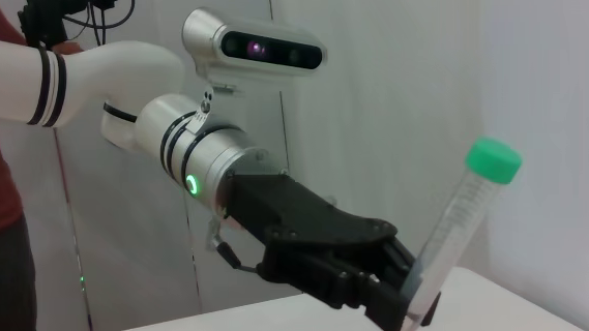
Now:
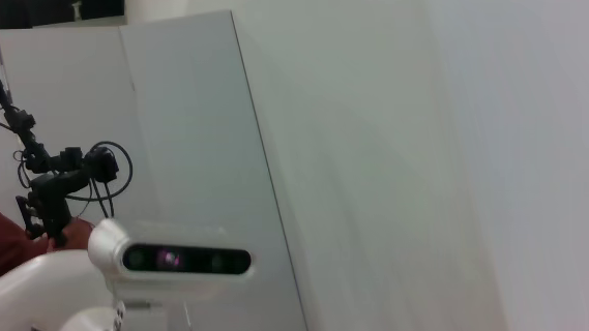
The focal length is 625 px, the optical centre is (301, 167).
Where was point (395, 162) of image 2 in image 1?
[402, 16]
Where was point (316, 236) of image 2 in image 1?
[310, 83]
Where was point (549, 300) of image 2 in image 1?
[521, 156]
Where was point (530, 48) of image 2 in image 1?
out of view
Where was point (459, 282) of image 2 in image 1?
[440, 137]
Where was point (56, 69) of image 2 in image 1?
out of view
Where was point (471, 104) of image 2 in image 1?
out of view
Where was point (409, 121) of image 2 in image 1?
out of view
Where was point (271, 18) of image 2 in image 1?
out of view
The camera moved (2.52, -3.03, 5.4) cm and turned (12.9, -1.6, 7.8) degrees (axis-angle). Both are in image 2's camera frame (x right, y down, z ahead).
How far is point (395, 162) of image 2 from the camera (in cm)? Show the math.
Match in image 1: (402, 16)
Lens distortion: small
Without the rotation = (402, 16) rotated by (-12.9, 1.6, -7.8) degrees = (405, 146)
Disparity in y = 146 - 162 = -16 px
Pixels from centre = 146 - 167 = -21 px
Depth = (focal length * move down - pixels from centre * move ahead) / disparity = (625 * (-3.03) - (-21) * 5.4) / (-16) = (-1893.75 - (-113.4)) / (-16) = -1780.35 / (-16) = 111.3 cm
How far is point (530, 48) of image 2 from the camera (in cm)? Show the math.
Match in image 1: out of view, so can't triangulate
Depth by eye: about 67.4 cm
